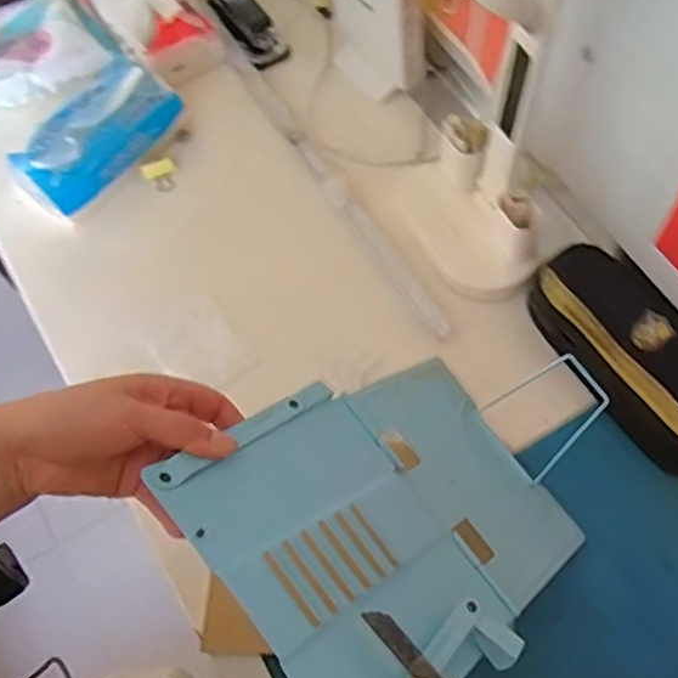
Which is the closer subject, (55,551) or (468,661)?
(468,661)

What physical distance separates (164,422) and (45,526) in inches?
40.38

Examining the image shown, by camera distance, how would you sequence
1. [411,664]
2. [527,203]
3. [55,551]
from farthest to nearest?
1. [55,551]
2. [527,203]
3. [411,664]

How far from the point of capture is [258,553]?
403mm

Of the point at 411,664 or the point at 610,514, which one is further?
the point at 610,514

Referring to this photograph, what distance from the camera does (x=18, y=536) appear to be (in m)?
1.29

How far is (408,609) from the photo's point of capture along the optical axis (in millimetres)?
429

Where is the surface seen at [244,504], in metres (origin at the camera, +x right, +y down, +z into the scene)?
(-0.054, 0.098, 0.421)

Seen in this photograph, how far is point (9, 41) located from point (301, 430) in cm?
58.4

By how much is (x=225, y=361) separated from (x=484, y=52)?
1.268ft

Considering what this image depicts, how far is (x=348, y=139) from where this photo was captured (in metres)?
0.78

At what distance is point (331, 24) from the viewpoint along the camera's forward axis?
0.84 m

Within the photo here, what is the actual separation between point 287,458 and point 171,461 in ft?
0.25

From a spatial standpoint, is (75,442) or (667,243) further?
(667,243)

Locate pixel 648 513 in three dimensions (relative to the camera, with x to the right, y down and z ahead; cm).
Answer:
(27.4, 15.5, 58.8)

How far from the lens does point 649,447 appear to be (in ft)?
1.93

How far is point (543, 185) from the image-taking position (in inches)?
28.99

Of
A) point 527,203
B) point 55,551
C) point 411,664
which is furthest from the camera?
point 55,551

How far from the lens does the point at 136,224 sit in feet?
2.45

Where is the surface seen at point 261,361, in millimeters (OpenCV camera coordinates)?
(-68, 22, 661)

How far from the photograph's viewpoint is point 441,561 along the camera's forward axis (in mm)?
472

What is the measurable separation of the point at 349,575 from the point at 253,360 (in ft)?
0.92

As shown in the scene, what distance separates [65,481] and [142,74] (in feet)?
1.52
